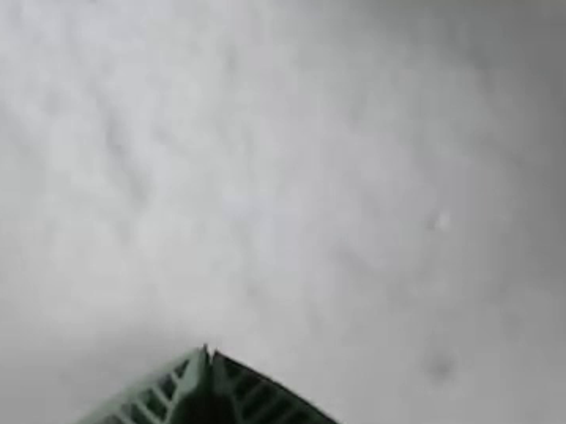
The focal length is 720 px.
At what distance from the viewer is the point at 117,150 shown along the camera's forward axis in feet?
0.53

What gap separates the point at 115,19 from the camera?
6.68 inches

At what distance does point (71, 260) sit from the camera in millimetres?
163

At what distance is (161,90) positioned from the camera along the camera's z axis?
0.543 ft

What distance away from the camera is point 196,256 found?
16.3 cm

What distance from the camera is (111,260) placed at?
6.41 inches

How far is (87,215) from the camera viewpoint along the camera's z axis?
0.539 ft

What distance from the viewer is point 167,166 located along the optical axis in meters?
0.16

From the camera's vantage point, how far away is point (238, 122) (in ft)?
0.55

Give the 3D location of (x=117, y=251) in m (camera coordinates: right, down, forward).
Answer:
(-0.038, 0.009, 0.163)
